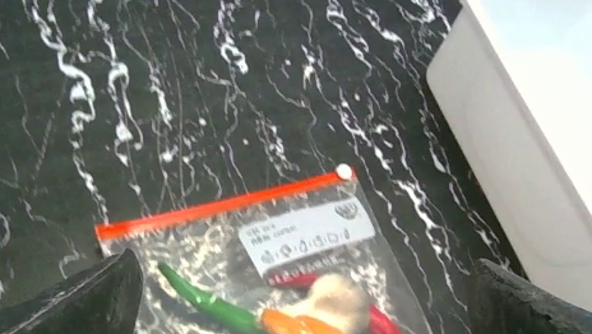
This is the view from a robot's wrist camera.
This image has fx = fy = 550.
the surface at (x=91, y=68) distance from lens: 0.565 m
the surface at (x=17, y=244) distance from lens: 0.462 m
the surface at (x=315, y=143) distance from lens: 0.599 m
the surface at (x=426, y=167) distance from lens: 0.627 m
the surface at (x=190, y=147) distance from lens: 0.554 m
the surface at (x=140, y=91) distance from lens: 0.569 m
